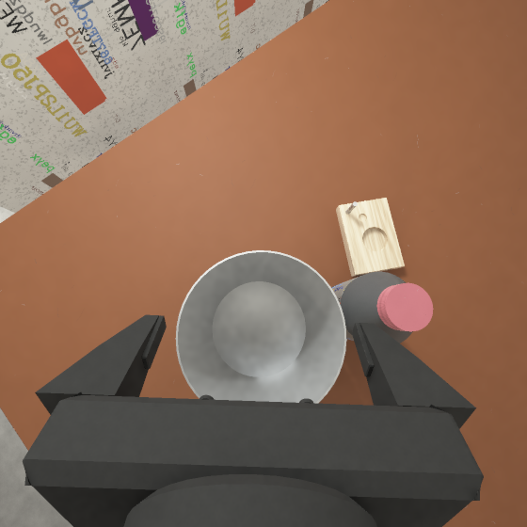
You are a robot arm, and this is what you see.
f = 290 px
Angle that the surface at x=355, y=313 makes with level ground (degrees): 60
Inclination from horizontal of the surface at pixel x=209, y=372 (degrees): 84
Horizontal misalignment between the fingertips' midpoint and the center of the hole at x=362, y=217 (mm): 158
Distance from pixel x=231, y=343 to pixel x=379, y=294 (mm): 158
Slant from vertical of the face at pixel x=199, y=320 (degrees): 7
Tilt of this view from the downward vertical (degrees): 10
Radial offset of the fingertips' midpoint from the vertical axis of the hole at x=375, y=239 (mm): 152
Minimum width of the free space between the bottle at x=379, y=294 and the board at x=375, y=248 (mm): 9
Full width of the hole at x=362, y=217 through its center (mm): 9
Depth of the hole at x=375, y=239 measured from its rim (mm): 7
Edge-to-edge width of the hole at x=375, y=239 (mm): 27
